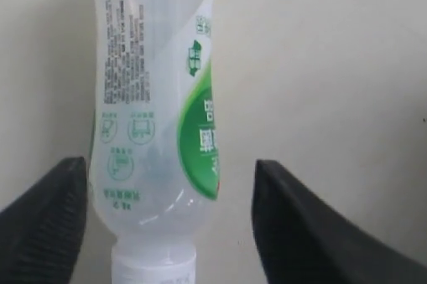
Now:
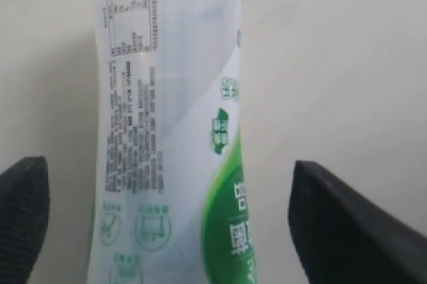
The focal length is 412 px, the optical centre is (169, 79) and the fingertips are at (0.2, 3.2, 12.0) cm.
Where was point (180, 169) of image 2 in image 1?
[162, 85]
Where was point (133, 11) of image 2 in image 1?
out of view
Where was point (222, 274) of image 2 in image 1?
[193, 164]
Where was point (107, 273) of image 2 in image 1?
[106, 162]
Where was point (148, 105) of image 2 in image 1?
[138, 35]
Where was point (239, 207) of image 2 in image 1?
[207, 118]
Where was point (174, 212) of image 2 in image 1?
[157, 116]
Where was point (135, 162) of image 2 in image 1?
[128, 80]
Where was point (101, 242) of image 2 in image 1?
[101, 141]
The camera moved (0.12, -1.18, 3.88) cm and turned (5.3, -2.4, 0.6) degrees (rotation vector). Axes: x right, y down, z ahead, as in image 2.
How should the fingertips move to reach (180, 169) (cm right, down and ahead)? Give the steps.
Same point in image 1: (162, 85)
Lens distortion: small
Without the rotation = (162, 85) rotated by (-5.3, 2.4, -0.6) degrees = (180, 123)
Disparity in y = 123 - 169 = -46 px
Pixels from centre = 123 - 79 = 44 px
Depth = (focal length · move down - pixels from centre · move ahead) / disparity = (412 · (-1.18) - 44 · 3.88) / (-46) = (-486.16 - 170.72) / (-46) = -656.88 / (-46) = 14.3 cm
Right of the camera = (x - centre x) · depth / focal length = (180 - 169) · 14.3 / 412 = 0.4 cm
Down from the camera = (y - centre y) · depth / focal length = (169 - 79) · 14.3 / 412 = 3.1 cm
From the fingertips = (right, down, depth) - fingertips = (0.4, 3.1, 14.3) - (0.2, 3.2, 12.0) = (0.2, -0.1, 2.3) cm
Between the fingers? no
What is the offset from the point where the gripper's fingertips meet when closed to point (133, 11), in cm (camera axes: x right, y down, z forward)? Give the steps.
Same point in image 1: out of view, so can't triangulate
Estimated depth ≈ 15.7 cm
Right of the camera = (x - centre x) · depth / focal length = (133 - 169) · 15.7 / 412 = -1.4 cm
Down from the camera = (y - centre y) · depth / focal length = (11 - 79) · 15.7 / 412 = -2.6 cm
From the fingertips = (right, down, depth) - fingertips = (-1.4, -2.6, 15.7) - (0.2, 3.2, 12.0) = (-1.6, -5.8, 3.7) cm
Between the fingers? no
